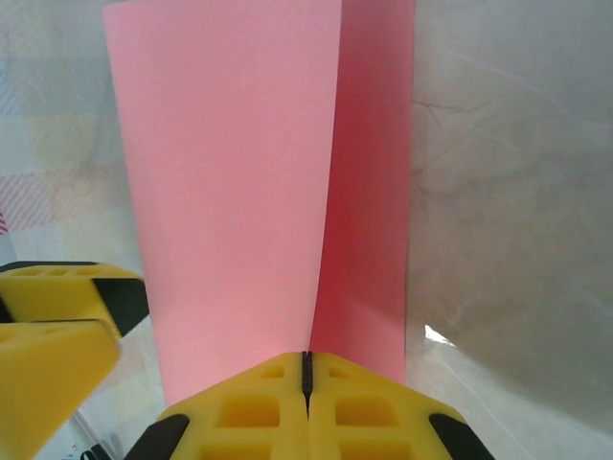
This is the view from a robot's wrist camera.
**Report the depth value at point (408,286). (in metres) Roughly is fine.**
approx. 0.10 metres

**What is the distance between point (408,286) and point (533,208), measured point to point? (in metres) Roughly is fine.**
approx. 0.03 metres

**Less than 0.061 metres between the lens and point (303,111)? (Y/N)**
N

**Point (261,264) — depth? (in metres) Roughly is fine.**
approx. 0.13 metres

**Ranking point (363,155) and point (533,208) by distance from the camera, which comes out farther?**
point (363,155)

